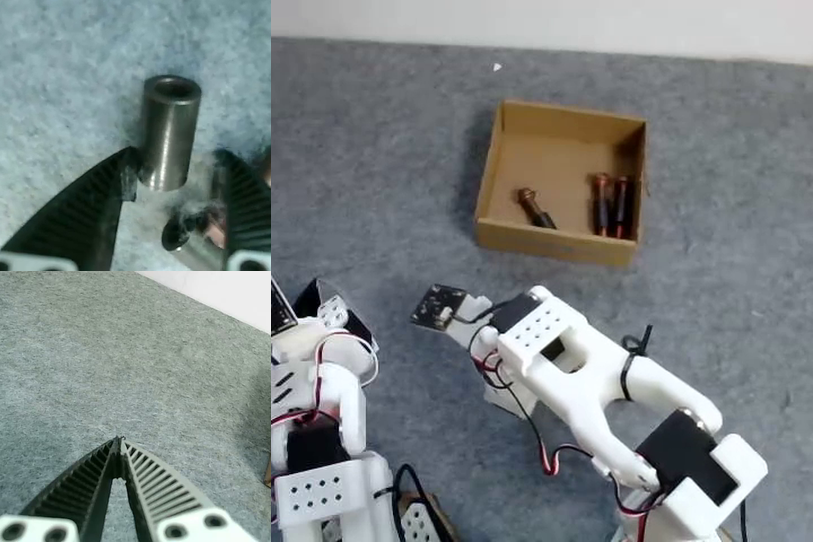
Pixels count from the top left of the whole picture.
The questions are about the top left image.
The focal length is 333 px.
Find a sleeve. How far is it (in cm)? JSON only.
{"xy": [170, 132], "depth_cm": 9.9}
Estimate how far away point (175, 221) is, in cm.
13.2
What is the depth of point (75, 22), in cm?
10.0
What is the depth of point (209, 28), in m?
0.099
